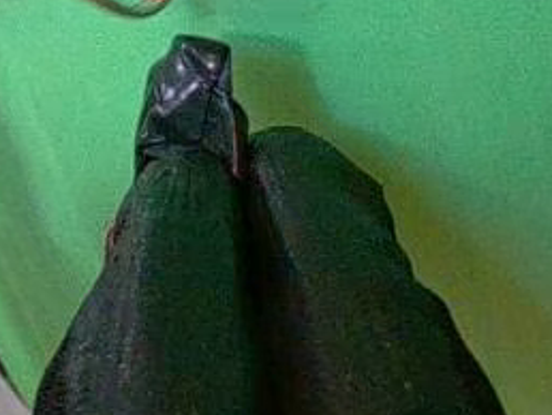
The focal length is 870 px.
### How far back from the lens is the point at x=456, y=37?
0.083 m

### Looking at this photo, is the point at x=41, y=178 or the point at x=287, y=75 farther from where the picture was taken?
The point at x=41, y=178

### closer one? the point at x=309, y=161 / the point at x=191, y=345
The point at x=191, y=345

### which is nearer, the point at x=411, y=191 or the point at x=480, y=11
The point at x=480, y=11

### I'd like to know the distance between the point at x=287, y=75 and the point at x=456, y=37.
0.029 m

